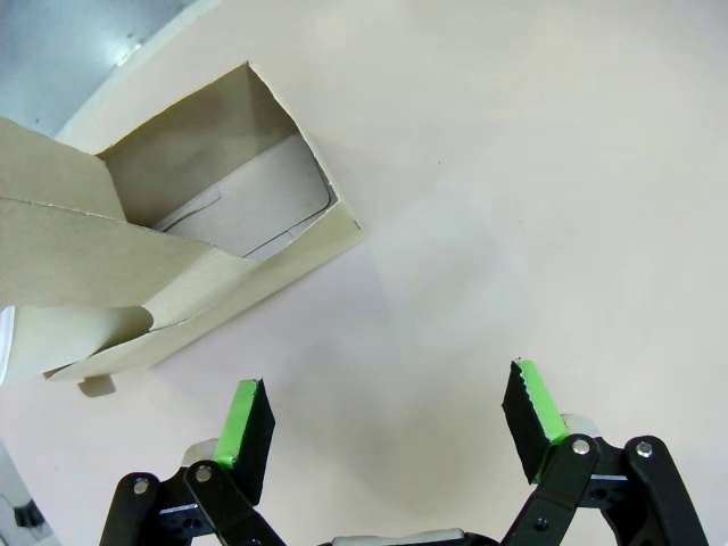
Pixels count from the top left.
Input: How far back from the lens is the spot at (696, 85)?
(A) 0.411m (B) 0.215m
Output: B
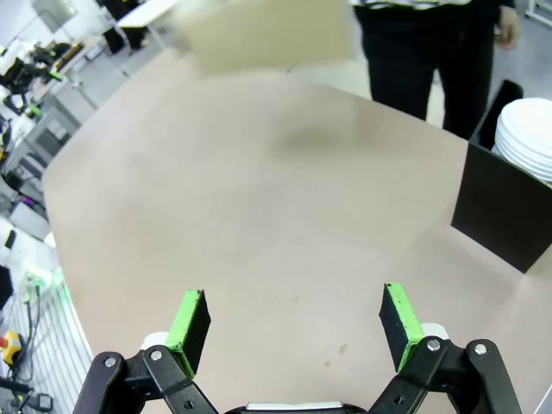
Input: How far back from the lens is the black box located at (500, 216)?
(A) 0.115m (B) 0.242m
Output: B
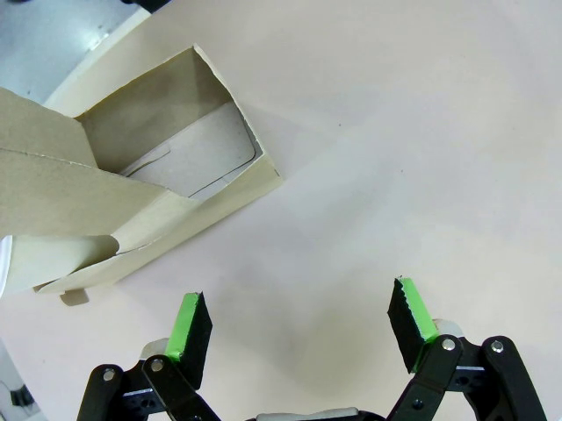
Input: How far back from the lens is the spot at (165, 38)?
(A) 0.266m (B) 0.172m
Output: A
